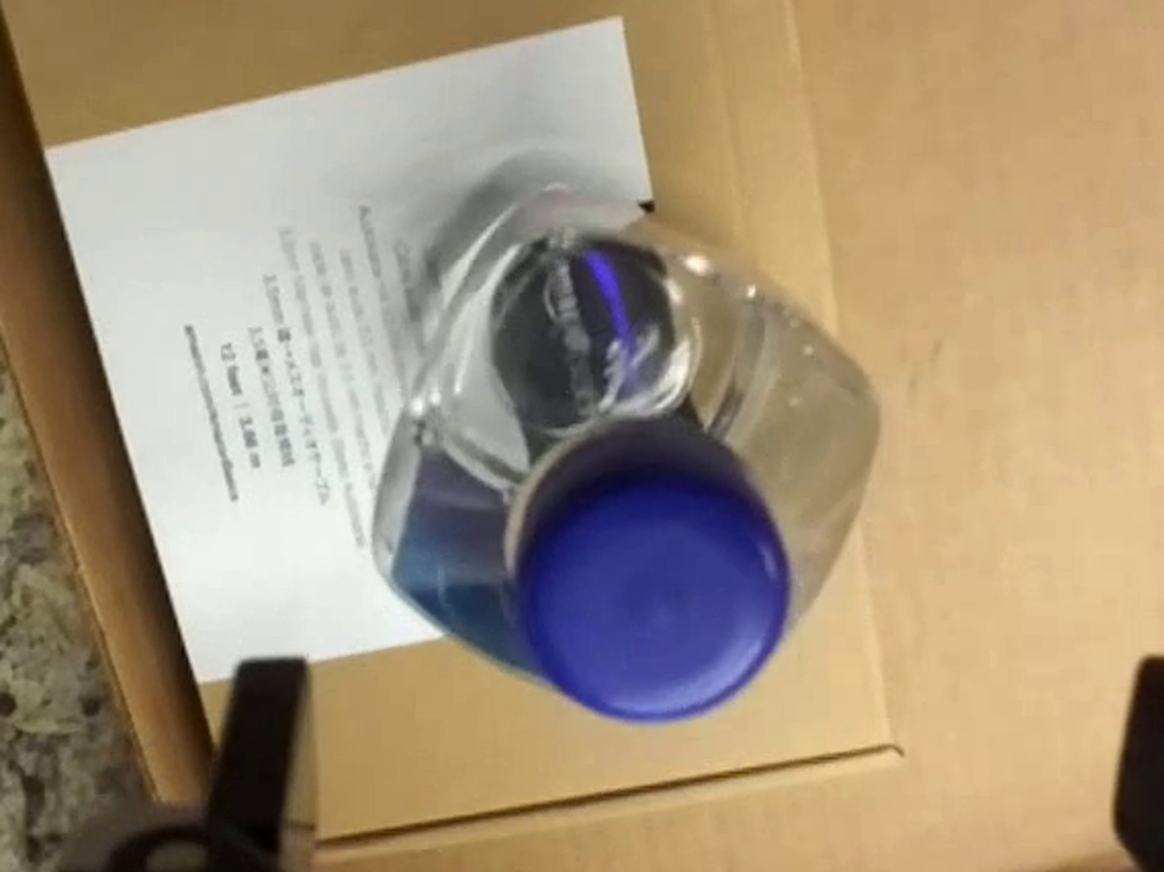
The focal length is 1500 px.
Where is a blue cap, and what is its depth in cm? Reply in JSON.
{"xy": [651, 557], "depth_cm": 16.9}
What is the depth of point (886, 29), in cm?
33.0
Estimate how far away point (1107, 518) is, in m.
0.36
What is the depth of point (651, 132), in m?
0.33
